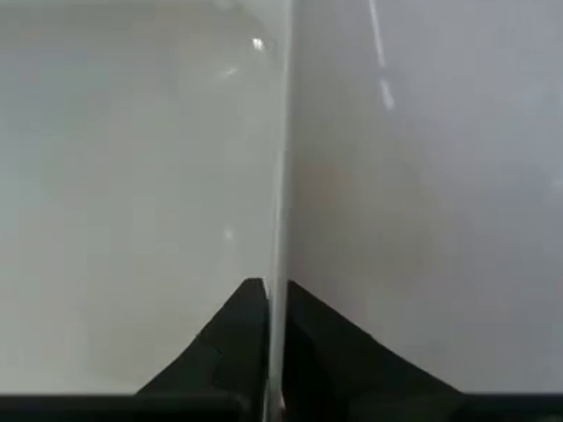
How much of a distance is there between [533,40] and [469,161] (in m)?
0.071

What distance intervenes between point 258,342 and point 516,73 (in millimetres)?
255

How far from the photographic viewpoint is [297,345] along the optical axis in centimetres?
8.1

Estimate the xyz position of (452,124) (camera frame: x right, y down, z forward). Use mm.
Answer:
(95, -49, 274)

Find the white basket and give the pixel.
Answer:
(277, 171)

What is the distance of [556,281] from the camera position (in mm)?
271

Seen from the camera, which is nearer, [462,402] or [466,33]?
[462,402]

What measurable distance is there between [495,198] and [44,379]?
0.260 m

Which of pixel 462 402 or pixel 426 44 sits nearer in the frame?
pixel 462 402

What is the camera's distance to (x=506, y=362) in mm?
276

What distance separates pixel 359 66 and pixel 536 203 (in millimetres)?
124

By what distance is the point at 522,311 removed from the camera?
0.900ft

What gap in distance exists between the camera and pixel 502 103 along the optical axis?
0.271 m

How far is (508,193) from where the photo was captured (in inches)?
10.89

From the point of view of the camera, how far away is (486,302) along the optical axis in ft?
0.908

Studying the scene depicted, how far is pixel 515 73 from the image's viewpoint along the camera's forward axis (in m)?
0.269

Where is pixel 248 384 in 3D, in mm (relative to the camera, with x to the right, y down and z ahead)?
(-4, 23, 60)
